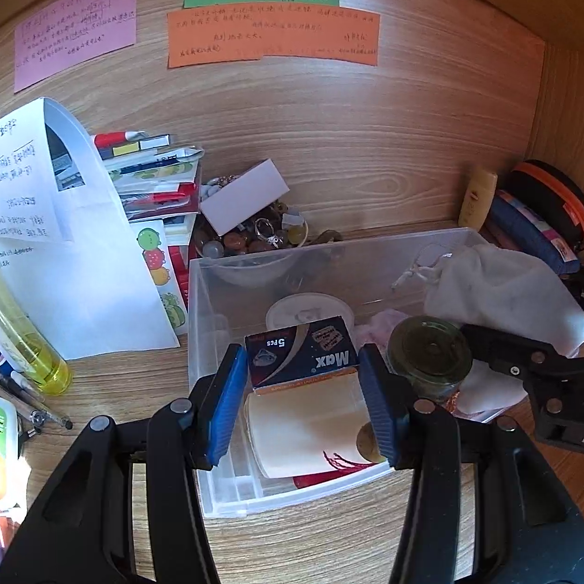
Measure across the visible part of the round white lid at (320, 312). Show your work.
Physical size ≈ 6.4 cm
Edge pixels: (268, 310), (353, 314)
Apparent size = sqrt((353 - 268)^2 + (314 - 310)^2) = 85 px
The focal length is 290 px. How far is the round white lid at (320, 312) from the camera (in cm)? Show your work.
Distance = focal length * physical size / apparent size = 290 * 6.4 / 85 = 21.8 cm
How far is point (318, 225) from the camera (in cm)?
34.9
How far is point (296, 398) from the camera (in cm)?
13.4
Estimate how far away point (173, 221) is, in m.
0.191
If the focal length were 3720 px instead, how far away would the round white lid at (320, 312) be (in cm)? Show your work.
Distance = focal length * physical size / apparent size = 3720 * 6.4 / 85 = 280.1 cm
